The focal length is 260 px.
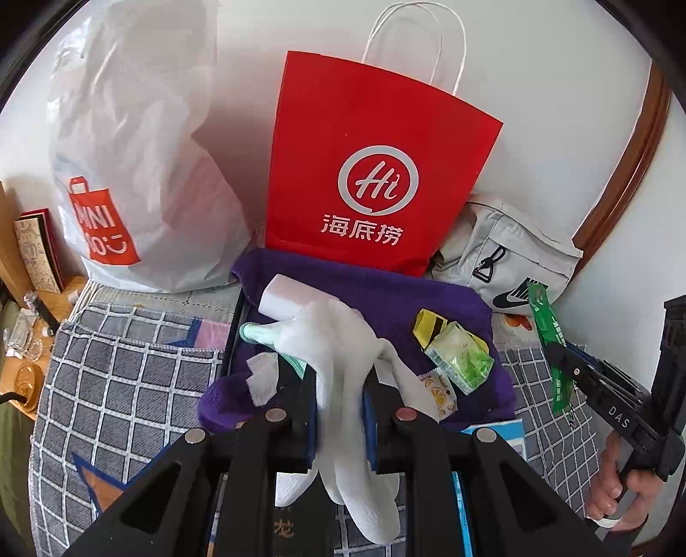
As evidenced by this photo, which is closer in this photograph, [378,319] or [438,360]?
[438,360]

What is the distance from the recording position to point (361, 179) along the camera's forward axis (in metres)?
0.253

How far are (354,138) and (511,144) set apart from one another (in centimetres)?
31.2

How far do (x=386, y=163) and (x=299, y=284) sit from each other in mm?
162

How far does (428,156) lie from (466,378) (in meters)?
0.240

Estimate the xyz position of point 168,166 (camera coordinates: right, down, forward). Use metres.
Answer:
(-0.131, -0.102, 0.153)

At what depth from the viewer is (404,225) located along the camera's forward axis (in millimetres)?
301

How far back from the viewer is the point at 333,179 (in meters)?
0.253

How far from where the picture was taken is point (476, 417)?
26.4 cm

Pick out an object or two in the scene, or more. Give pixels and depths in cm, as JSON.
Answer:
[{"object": "green-white packet", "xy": [463, 362], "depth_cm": 26.3}, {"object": "red paper bag", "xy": [377, 172], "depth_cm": 24.6}, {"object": "white plastic bag", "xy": [129, 172], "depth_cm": 13.6}, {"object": "purple towel", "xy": [386, 291], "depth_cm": 35.7}, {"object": "white sponge block", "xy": [281, 298], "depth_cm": 26.9}, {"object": "yellow packet", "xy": [430, 328], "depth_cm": 32.1}]

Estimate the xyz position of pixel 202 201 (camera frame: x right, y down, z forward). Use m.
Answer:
(-0.130, -0.092, 0.215)

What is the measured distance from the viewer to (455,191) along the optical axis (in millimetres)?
265

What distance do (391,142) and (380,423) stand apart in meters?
0.241

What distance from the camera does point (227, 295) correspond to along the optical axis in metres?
0.308

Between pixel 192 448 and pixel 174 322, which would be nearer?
pixel 192 448

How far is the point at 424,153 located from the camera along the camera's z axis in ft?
0.748

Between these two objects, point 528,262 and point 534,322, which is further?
point 534,322

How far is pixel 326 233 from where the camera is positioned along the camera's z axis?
1.016 feet
